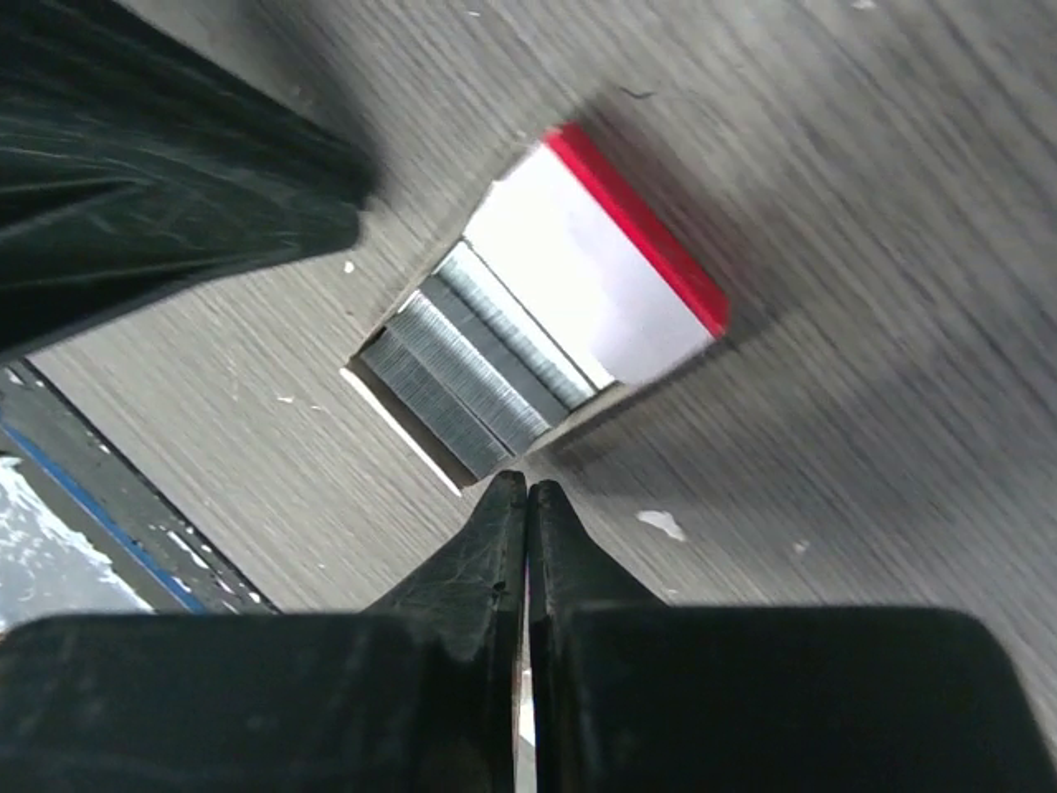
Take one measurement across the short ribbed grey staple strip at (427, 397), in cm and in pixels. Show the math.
Actual size ≈ 3.3 cm
Edges: (374, 342), (495, 467)
Apparent size = √((495 − 374)² + (467 − 342)²) = 174 px
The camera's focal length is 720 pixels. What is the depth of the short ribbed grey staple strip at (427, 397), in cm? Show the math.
Distance = focal length × actual size ÷ apparent size = 720 × 3.3 ÷ 174 = 13.7 cm
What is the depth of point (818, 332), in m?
0.105
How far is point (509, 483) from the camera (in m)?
0.135
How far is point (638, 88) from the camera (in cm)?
9.8
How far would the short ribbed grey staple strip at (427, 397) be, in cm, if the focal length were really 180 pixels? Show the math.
Distance = focal length × actual size ÷ apparent size = 180 × 3.3 ÷ 174 = 3.4 cm
